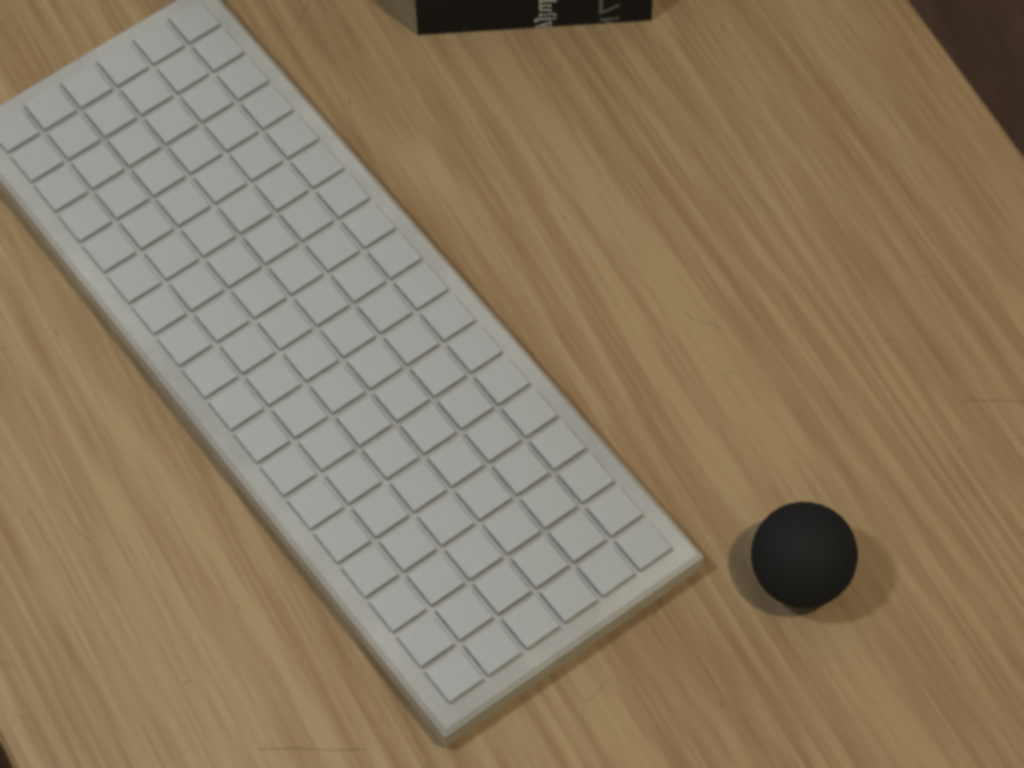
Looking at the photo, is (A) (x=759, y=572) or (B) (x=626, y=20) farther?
(B) (x=626, y=20)

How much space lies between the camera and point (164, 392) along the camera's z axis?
130.4 cm

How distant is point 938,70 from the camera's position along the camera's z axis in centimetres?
138.5

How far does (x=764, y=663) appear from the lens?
1248 millimetres

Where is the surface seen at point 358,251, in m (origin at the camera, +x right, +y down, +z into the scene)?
(-0.065, -0.056, 1.323)

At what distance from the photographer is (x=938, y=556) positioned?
1270 millimetres

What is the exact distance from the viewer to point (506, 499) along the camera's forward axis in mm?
1265

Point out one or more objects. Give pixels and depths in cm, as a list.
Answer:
- ball (804,554): 122.6 cm

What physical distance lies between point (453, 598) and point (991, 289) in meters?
0.275

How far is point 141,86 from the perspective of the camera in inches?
53.68

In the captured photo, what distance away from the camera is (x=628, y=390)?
1.308 m

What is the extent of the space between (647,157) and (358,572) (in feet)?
0.792

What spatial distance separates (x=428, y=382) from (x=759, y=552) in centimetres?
15.9

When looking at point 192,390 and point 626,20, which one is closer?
point 192,390

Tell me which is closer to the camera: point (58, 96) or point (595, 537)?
point (595, 537)

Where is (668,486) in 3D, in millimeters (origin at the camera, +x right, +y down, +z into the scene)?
(65, 42, 1286)

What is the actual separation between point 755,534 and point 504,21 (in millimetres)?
284

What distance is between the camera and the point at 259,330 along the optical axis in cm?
130.7
